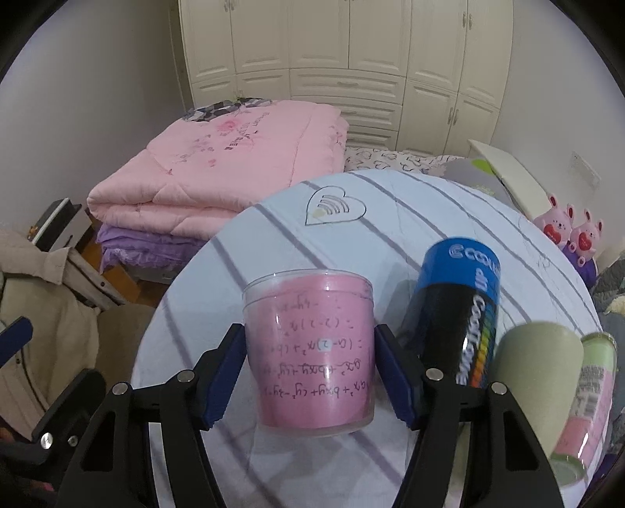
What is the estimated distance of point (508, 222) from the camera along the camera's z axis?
23.5 cm

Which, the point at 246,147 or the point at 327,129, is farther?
the point at 327,129

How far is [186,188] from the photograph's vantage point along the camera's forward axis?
57.9 cm

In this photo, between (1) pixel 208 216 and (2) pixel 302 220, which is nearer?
(2) pixel 302 220

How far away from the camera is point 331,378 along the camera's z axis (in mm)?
85

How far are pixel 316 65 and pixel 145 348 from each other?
172.8 centimetres

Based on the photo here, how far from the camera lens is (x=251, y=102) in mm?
976

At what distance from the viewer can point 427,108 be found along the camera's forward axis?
1259 mm

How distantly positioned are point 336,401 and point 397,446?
0.08 metres

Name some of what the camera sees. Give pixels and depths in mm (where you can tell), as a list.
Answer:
- pink cup [313, 352]: 88 mm
- pale green cup [535, 375]
- round table [352, 235]: 217 mm
- pink-labelled bottle [590, 399]

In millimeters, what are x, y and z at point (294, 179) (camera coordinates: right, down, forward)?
(-38, -244, 637)

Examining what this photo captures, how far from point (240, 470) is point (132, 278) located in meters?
1.26

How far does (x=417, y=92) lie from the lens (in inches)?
46.83

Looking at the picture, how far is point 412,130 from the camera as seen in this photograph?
55.80 inches

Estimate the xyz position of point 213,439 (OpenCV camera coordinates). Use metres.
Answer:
(-0.060, 0.107, 0.115)

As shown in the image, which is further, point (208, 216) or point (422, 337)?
point (208, 216)

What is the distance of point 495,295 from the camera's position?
11.3cm

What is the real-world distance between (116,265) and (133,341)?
1.927ft
